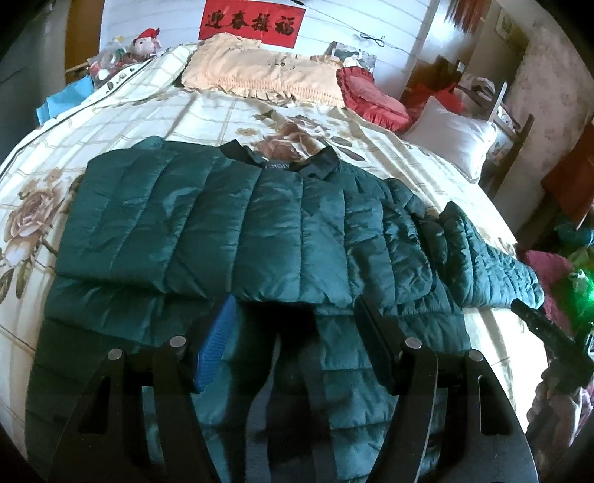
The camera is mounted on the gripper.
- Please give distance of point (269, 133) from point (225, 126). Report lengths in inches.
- My estimate is 3.6 inches.
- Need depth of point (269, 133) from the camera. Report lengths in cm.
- Its depth is about 40.6 centimeters.
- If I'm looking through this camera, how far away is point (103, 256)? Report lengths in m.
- I'd say 0.139 meters.
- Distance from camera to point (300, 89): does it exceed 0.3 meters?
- yes
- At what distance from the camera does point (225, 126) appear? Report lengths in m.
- Roughly 0.396 meters.
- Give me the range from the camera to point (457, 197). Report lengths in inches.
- About 18.4 inches.
